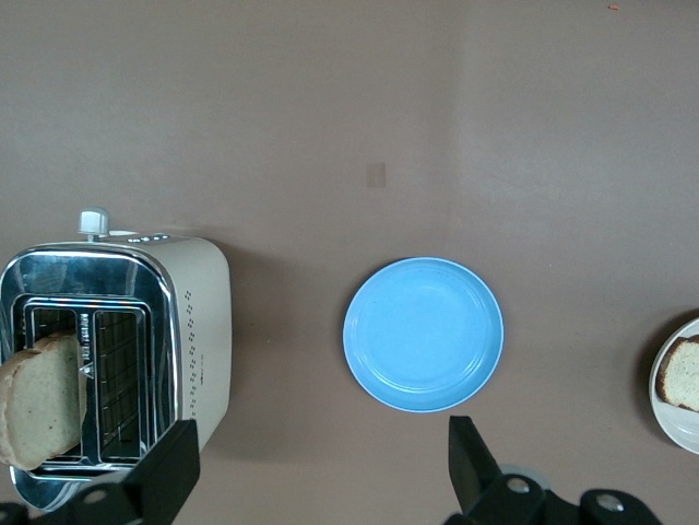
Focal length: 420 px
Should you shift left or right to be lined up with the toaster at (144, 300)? Left.
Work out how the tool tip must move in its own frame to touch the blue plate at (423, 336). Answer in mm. Right 99 mm, then down 59 mm, then forward 373 mm.
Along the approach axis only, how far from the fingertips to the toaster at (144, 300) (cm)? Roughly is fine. Around 19 cm.
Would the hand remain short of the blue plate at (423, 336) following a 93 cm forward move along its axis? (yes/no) No.
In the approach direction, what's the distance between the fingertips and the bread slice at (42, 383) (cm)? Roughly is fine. Around 18 cm.
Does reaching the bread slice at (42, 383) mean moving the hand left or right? Left.
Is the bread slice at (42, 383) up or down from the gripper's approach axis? Down.
